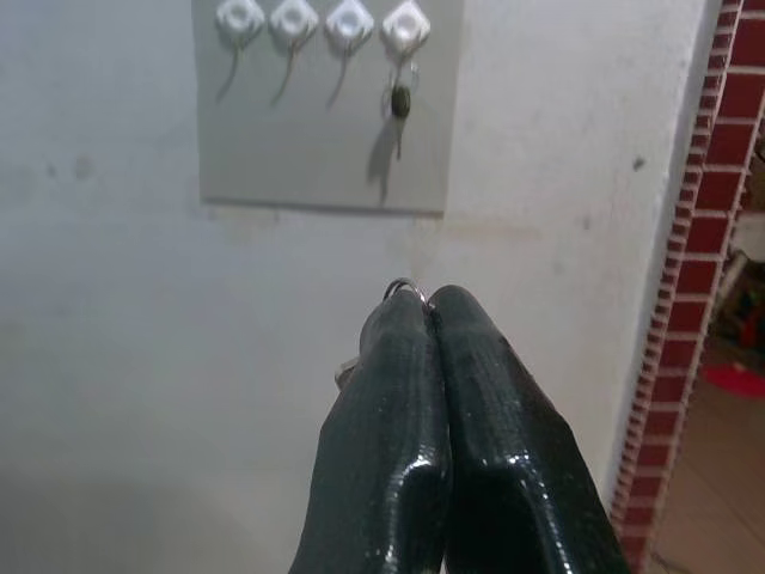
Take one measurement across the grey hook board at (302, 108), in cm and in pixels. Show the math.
Real size ≈ 28.7 cm
Endpoints: (197, 108), (453, 108)
Size in pixels = 453 − 197 = 256 px
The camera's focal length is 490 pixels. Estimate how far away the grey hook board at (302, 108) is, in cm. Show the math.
Depth = focal length × real size / size in pixels = 490 × 28.7 / 256 = 54.9 cm
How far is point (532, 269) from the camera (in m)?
0.600
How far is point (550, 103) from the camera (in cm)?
55.0
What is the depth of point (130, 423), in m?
0.658
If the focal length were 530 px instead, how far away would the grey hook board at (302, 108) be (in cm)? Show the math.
Depth = focal length × real size / size in pixels = 530 × 28.7 / 256 = 59.4 cm
